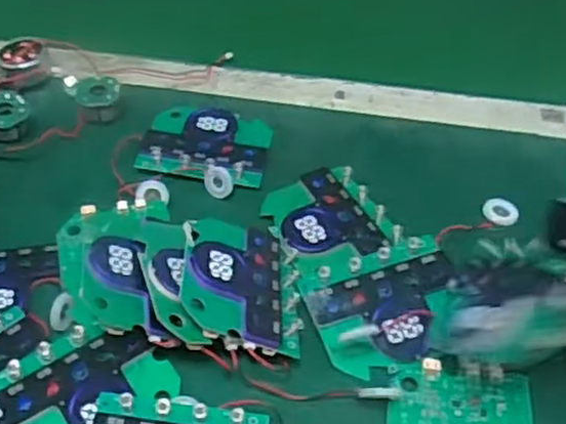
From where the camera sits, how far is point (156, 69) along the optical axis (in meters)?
0.54

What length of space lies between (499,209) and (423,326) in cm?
10.6

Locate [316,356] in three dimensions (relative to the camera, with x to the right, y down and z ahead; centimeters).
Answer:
(1.7, 7.7, 39.2)

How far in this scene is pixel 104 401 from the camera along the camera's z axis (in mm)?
350

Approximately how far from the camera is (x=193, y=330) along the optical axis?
1.198 ft

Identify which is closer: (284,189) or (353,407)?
(353,407)

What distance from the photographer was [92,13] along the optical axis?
1350 mm

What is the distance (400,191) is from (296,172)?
0.07 m

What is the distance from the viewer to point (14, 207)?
1.485ft

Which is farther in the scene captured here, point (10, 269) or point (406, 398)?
point (10, 269)

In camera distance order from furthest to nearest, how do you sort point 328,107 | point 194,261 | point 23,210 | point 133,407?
1. point 328,107
2. point 23,210
3. point 194,261
4. point 133,407

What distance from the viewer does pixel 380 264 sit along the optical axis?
413 millimetres

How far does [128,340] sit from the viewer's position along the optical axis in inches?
14.60

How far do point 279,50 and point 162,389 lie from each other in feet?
2.70

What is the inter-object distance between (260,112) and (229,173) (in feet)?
0.24

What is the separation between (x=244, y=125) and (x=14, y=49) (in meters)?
0.19

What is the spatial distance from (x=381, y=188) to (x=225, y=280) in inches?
5.32

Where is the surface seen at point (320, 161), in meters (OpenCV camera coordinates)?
(0.024, -0.033, 0.484)

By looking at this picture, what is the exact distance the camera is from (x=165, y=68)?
0.54 m

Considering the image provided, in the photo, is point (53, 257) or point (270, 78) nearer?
point (53, 257)

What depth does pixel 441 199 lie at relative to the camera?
1.531 ft

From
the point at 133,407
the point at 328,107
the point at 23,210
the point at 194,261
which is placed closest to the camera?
the point at 133,407

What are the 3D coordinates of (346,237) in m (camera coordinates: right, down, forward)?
(0.036, 0.015, 0.434)
